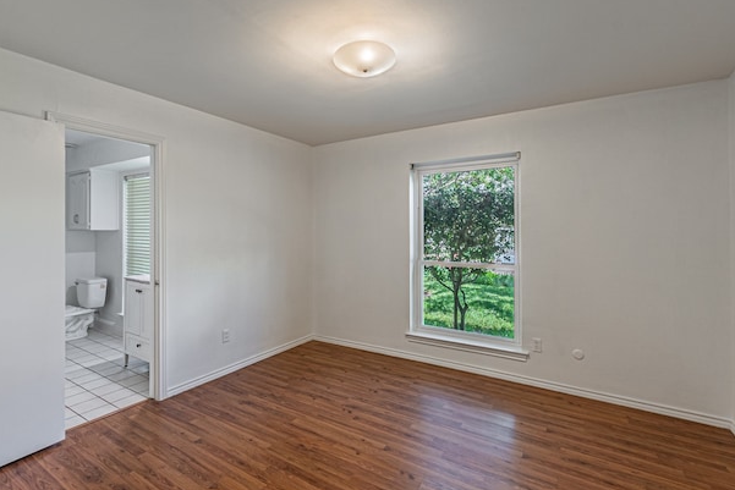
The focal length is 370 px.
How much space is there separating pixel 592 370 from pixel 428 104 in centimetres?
262

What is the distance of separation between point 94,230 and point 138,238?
0.58 metres

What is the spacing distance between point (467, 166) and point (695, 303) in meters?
2.11

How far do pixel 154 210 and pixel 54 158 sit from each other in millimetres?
772

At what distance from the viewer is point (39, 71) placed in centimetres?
233

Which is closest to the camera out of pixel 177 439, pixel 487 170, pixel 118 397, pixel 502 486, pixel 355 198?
pixel 502 486

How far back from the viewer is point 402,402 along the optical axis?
118 inches

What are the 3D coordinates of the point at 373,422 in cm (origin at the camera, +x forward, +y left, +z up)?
(270, -4, -129)

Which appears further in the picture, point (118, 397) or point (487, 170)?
point (487, 170)

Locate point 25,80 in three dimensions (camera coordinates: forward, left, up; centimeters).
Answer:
(227, 212, 102)

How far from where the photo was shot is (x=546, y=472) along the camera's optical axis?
2144 mm

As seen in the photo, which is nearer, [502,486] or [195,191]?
[502,486]

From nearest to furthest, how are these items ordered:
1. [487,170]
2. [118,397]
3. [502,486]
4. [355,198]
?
[502,486]
[118,397]
[487,170]
[355,198]

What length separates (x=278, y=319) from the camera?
424 centimetres

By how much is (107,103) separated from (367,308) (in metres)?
3.06

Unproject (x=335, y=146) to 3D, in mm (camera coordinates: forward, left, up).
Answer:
(4489, 387, 1203)

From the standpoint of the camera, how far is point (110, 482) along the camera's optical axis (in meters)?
2.04

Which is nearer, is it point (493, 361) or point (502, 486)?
point (502, 486)

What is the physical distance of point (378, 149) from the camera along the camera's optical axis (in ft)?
13.7

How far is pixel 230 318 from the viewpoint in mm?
3664

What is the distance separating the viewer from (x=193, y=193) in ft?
10.8

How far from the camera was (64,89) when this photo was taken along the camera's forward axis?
2.45m

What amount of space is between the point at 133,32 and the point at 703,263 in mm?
3996
